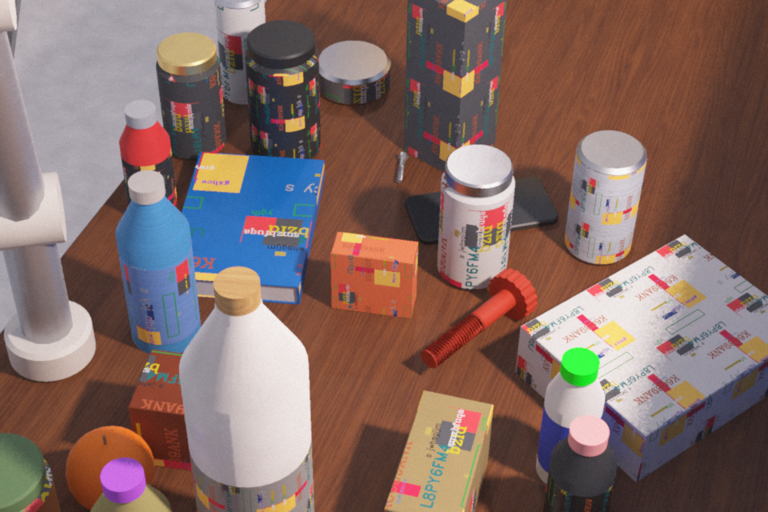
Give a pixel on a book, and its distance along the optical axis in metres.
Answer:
[254,220], 1.369 metres

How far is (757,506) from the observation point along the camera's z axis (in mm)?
1147

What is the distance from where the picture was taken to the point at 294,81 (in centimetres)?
138.7

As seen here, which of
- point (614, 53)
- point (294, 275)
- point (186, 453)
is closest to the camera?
point (186, 453)

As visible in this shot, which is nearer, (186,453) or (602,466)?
(602,466)

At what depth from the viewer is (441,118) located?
1.42 meters

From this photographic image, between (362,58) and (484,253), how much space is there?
1.186 feet

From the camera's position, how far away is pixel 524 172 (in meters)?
1.47

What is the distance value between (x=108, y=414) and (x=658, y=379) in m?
0.48

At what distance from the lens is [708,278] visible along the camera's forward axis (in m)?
1.26

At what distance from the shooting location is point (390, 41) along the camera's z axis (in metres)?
1.64

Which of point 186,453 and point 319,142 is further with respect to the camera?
point 319,142

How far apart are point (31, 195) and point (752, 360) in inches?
24.37

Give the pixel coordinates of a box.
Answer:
(374, 274)

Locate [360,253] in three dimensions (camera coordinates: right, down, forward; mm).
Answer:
(-22, -3, 1263)

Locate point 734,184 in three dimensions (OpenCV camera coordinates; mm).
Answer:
(368, -75, 1454)

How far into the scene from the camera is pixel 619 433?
115.3 centimetres

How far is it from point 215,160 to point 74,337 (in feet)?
0.94

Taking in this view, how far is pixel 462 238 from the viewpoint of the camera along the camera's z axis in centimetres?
128.4
